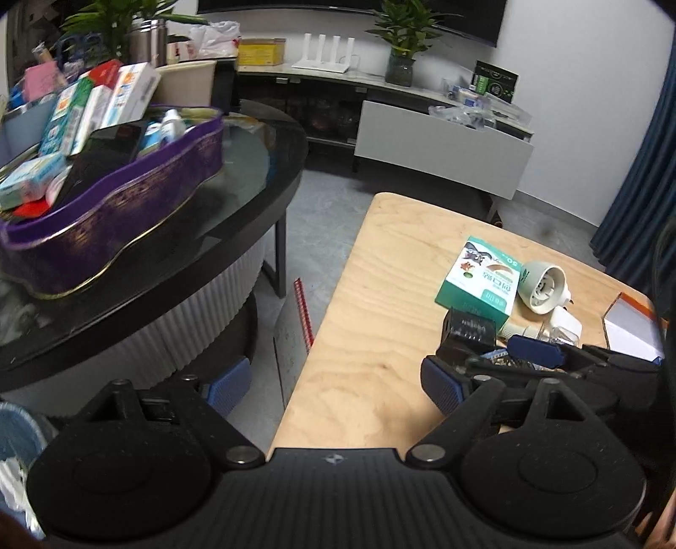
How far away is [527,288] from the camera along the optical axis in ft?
0.930

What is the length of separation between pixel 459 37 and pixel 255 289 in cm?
134.2

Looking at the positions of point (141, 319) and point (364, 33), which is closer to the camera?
point (141, 319)

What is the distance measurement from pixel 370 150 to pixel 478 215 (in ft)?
1.864

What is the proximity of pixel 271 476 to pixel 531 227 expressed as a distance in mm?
1581

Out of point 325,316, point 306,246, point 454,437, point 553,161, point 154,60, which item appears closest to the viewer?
point 454,437

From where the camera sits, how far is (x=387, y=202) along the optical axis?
42.0 centimetres

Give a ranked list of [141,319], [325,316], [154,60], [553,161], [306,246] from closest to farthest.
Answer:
[141,319] → [325,316] → [154,60] → [306,246] → [553,161]

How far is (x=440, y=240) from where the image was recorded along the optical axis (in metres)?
0.373

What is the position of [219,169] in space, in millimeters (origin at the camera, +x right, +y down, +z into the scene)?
(-125, -128, 303)

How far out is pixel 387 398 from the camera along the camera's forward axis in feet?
0.715

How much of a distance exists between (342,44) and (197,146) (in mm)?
1274

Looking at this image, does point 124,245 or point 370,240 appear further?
point 370,240

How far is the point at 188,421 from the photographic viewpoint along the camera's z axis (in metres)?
0.071

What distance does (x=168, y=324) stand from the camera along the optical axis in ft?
1.013

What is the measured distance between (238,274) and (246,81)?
104.3 cm

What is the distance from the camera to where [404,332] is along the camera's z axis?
264 mm

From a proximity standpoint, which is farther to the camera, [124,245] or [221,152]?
[221,152]

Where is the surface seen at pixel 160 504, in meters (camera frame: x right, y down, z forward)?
(-0.032, 0.039, 0.040)

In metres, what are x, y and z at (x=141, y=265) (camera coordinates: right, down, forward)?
(-0.140, -0.017, 0.194)

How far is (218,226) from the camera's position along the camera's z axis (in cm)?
23.9

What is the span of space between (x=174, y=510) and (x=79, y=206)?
192mm

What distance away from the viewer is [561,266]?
0.383 meters
